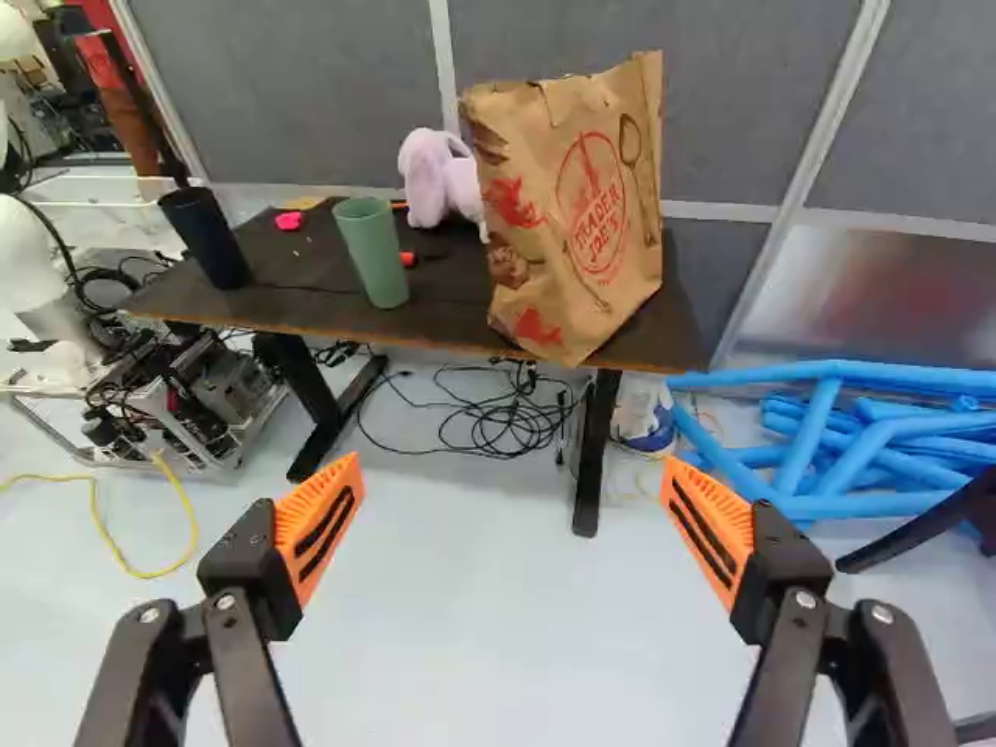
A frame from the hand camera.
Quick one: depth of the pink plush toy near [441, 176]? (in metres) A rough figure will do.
Relative to the camera, the pink plush toy near [441, 176] sits at a depth of 0.83 metres.
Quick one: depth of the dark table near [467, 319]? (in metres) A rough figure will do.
Relative to the camera, the dark table near [467, 319] sits at a depth of 0.63 metres.
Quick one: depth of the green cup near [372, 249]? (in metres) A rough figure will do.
Relative to the camera, the green cup near [372, 249] sits at a depth of 0.58 metres.
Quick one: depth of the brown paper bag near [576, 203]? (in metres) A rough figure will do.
Relative to the camera, the brown paper bag near [576, 203] sits at a depth of 0.50 metres.
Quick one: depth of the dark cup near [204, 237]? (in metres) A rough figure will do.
Relative to the camera, the dark cup near [204, 237] sits at a depth of 0.66 metres.
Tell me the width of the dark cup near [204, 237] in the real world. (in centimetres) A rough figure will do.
The dark cup near [204, 237] is approximately 9 centimetres in width.
